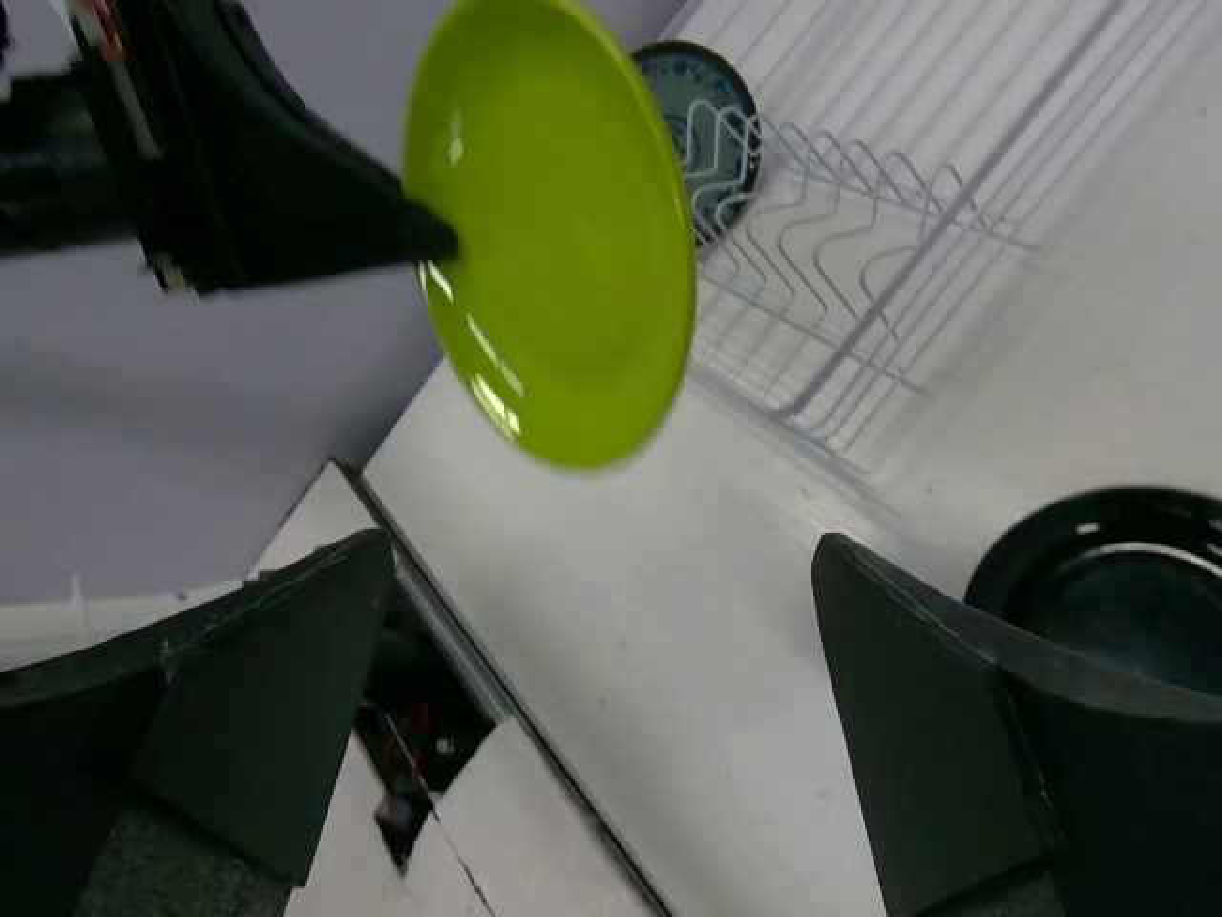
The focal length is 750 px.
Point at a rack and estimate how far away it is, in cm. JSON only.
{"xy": [860, 172], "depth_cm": 53.7}
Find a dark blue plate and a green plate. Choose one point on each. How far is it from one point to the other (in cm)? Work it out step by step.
Dark blue plate: pixel (697, 125), depth ≈ 56.3 cm
Green plate: pixel (554, 230), depth ≈ 25.6 cm
Gap across the image ≈ 18.8 cm
Depth gap = 56.3 - 25.6 = 30.7 cm
Distance = √(gap across the image² + depth gap²) = √(18.8² + 30.7²) = 36.0 cm
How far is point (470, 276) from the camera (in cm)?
29.1
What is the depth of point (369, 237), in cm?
28.3
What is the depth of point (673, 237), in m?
0.209
